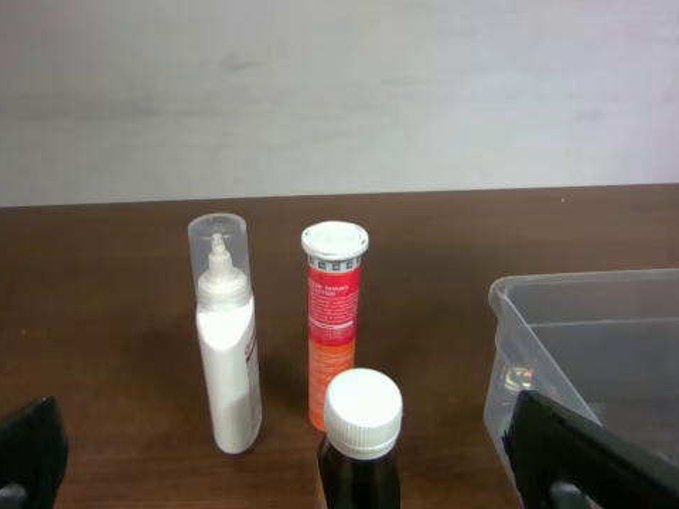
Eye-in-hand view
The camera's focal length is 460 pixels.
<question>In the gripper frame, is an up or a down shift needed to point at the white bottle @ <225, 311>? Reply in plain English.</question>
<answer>For pointing at the white bottle @ <225, 311>, the required vertical shift in the end effector's frame is down.</answer>
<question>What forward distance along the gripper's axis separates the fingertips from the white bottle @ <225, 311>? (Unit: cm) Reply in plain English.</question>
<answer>In the pointing direction, the distance still to close between the jaws and the white bottle @ <225, 311> is 13.4 cm.</answer>
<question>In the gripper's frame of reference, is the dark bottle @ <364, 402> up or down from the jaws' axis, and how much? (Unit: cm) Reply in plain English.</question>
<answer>The gripper's vertical error to the dark bottle @ <364, 402>, expressed in its own frame, is 5.5 cm down.</answer>
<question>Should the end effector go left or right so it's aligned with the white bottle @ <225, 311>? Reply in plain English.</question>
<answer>To center on the white bottle @ <225, 311>, the arm must translate left.</answer>
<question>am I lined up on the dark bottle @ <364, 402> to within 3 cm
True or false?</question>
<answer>False.</answer>
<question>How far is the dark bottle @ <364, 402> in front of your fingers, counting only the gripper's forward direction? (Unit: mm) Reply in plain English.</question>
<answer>In the pointing direction, the distance still to close between the jaws and the dark bottle @ <364, 402> is 62 mm.</answer>
